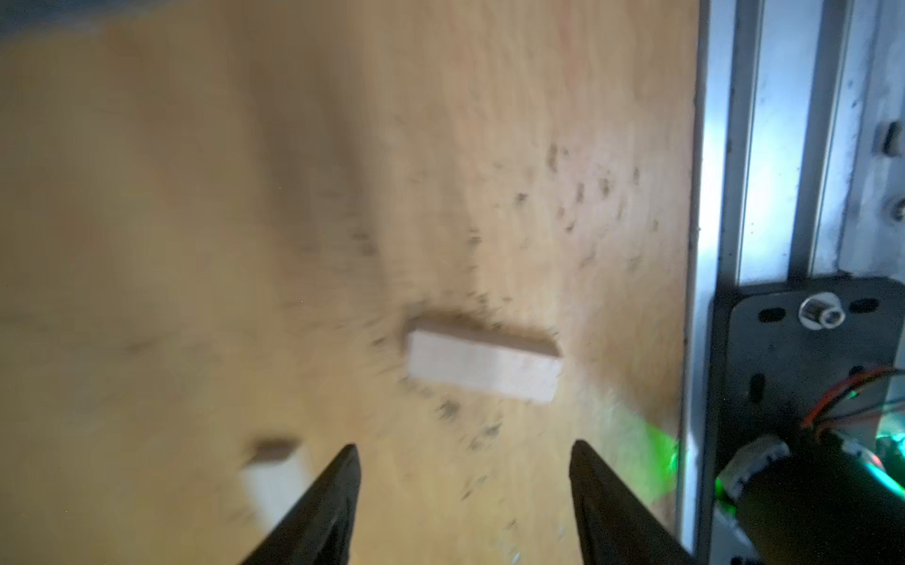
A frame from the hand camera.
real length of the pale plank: 7.3cm
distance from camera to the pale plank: 15.1cm
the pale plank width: 2.8cm
